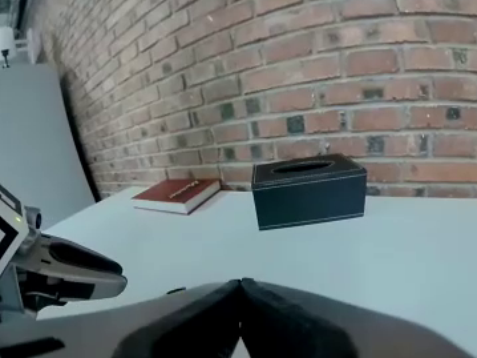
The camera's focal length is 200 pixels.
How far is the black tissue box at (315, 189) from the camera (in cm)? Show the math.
True size ≈ 19.6 cm
Edges: (254, 198), (366, 182)
Size in the image = √((366 - 254)² + (198 - 182)²) = 113 px
Depth = focal length · true size / size in the image = 200 · 19.6 / 113 = 34.7 cm
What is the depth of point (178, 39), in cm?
48.7
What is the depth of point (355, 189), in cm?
32.1
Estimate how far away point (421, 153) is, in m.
0.341
